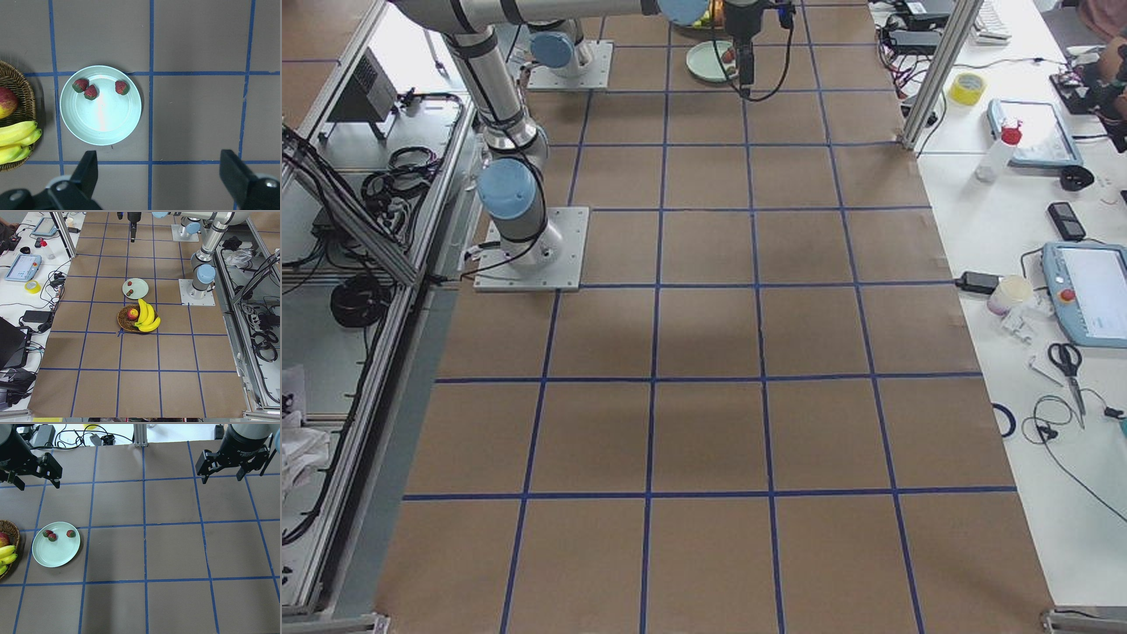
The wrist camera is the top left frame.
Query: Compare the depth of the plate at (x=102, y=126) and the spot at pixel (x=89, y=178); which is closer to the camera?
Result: spot at pixel (x=89, y=178)
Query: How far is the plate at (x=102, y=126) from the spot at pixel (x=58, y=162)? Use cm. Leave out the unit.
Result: 16.0
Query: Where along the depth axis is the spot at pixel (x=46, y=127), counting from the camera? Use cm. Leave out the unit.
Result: 53.2
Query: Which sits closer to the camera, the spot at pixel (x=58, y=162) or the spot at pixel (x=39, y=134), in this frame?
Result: spot at pixel (x=39, y=134)
